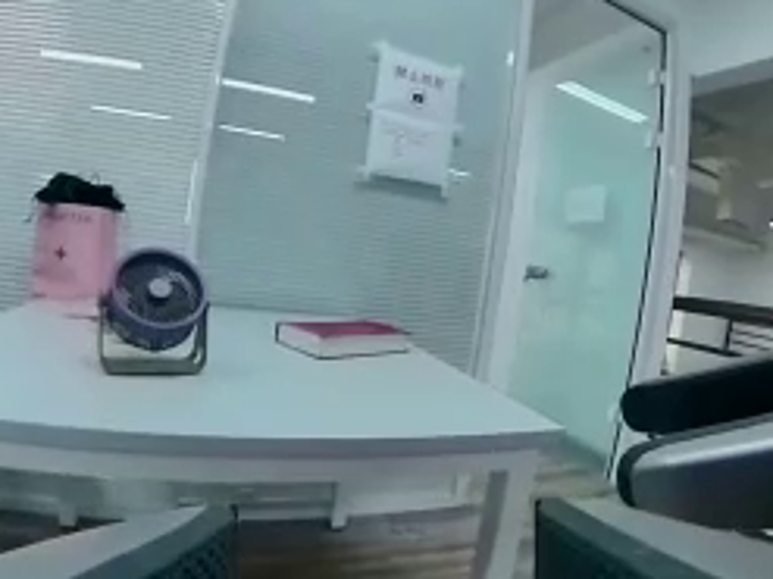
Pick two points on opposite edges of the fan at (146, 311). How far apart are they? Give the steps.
Real size ≈ 16.3 cm
Opposite edges: (101, 311), (208, 311)
Apparent size = 208 - 101 = 107 px
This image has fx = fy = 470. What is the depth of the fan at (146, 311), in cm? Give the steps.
Distance from the camera = focal length * real size / apparent size = 470 * 16.3 / 107 = 71.6 cm
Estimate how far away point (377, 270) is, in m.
1.69
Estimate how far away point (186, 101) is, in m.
1.38
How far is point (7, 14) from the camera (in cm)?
114.4
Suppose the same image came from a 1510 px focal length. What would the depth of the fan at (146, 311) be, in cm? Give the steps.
Distance from the camera = focal length * real size / apparent size = 1510 * 16.3 / 107 = 230.0 cm
